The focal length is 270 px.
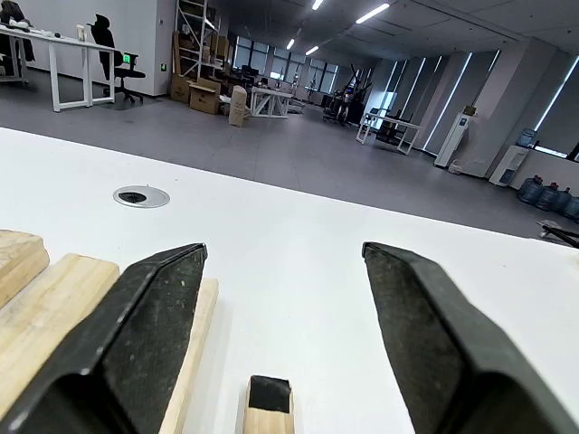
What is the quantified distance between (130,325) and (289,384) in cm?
12.5

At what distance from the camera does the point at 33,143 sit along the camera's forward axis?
1.220 ft

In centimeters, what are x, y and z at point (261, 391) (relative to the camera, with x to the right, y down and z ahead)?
(-1.4, 8.6, 15.0)

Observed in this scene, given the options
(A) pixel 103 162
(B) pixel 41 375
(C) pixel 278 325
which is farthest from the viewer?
(A) pixel 103 162

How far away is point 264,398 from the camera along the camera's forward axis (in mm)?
147

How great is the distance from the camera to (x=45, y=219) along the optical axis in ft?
0.810

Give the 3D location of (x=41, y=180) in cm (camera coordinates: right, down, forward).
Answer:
(-26.9, -5.9, 29.9)

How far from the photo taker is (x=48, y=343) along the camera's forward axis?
13.3cm

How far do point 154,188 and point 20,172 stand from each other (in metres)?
0.137

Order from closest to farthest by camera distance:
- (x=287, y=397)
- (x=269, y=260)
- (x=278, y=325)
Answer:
1. (x=287, y=397)
2. (x=278, y=325)
3. (x=269, y=260)

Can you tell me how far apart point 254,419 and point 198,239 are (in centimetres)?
18.2

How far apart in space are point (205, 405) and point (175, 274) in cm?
10.9

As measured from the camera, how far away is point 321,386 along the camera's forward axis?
0.175 m

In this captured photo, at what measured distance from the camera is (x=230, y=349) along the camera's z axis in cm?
18.1

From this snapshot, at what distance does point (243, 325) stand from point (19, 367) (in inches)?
4.68

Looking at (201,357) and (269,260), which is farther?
(269,260)

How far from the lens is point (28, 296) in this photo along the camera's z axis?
0.151 meters

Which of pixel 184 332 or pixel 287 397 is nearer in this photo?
pixel 184 332

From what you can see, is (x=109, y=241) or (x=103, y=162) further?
(x=103, y=162)

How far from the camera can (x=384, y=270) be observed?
0.084 meters

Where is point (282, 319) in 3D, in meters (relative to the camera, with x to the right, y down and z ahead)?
(-0.003, 0.067, 0.213)

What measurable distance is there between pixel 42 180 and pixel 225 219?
0.659ft

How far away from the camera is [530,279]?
1.271ft
